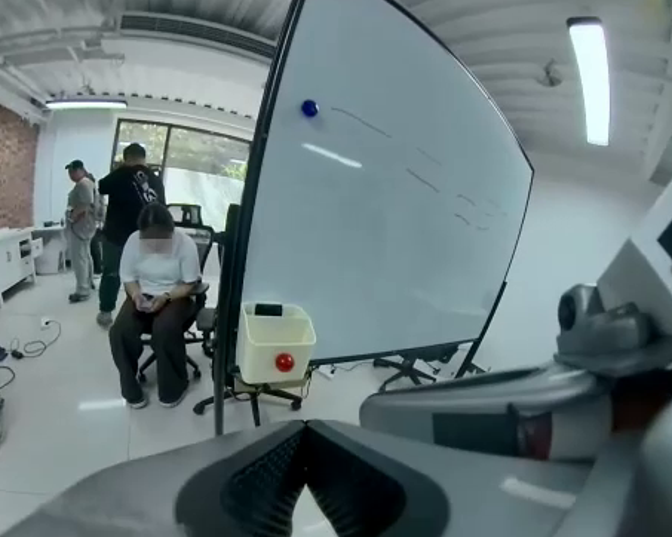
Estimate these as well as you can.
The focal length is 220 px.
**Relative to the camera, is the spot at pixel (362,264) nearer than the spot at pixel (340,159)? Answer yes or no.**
No.

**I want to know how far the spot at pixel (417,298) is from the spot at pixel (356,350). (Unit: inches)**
Close to 8.6 inches.

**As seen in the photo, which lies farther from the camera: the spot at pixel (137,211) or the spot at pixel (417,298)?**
The spot at pixel (137,211).

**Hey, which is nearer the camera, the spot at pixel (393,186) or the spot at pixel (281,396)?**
The spot at pixel (393,186) is the nearer one.

